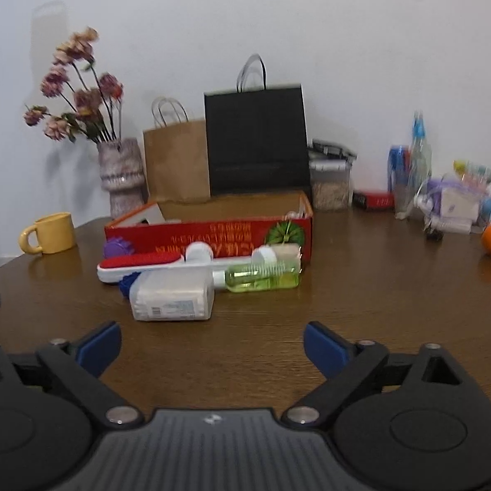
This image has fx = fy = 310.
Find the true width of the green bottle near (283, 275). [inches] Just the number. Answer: 1.3
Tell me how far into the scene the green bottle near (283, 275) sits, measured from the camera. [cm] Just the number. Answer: 36.7
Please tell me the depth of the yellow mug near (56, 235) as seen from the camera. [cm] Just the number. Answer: 63.1
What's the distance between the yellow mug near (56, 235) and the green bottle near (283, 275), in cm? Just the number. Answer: 51.9
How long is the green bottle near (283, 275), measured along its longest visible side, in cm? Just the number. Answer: 9.2
